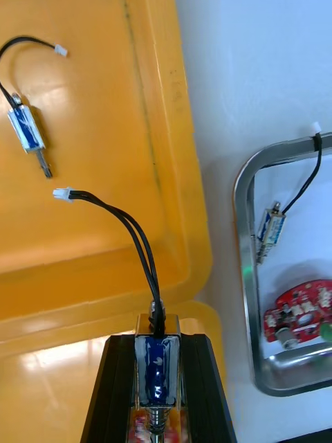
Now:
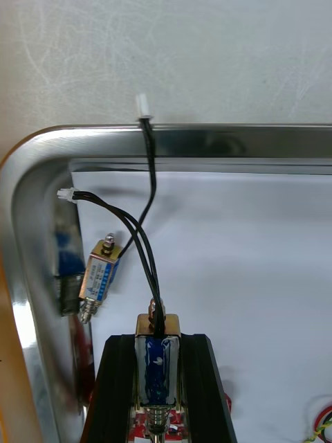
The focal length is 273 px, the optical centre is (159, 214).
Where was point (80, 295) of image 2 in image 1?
[263, 243]
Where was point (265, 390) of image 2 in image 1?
out of view
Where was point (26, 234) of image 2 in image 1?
[247, 207]
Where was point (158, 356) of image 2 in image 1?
moved
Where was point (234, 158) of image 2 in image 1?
out of view
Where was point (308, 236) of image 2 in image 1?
out of view
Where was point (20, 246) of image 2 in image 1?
[244, 214]
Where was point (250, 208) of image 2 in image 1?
out of view
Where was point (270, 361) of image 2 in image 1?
out of view
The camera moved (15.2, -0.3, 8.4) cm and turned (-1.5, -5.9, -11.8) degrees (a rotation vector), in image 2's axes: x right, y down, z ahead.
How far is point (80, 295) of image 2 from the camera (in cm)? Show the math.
Match in image 1: (263, 243)
Lens distortion: small
Without the rotation = (263, 243) rotated by (1.5, 5.9, 11.8) degrees = (288, 261)
Shift in x = 288 − 80 = 208 px
Pixels from centre = 288 − 159 = 129 px
Depth = (focal length × move right − pixels from centre × move ahead) / shift = (273 × 15.2 − 129 × 8.4) / 208 = (4149.6 − 1083.6) / 208 = 3066 / 208 = 14.7 cm
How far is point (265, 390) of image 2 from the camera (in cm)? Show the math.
Match in image 1: out of view, so can't triangulate
Depth ≈ 17.8 cm
